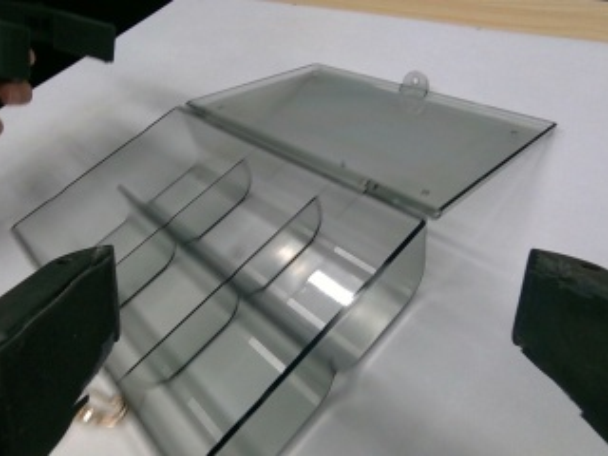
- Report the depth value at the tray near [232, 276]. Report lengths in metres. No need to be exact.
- 0.22 metres or so.
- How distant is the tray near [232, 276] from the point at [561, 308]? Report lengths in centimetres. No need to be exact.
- Close to 17 centimetres.
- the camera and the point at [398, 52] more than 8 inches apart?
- yep
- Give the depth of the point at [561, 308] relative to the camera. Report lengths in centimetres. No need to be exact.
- It's roughly 8 centimetres from the lens.
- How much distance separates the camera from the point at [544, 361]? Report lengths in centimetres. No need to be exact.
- About 8 centimetres.
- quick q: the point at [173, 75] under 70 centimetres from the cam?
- yep
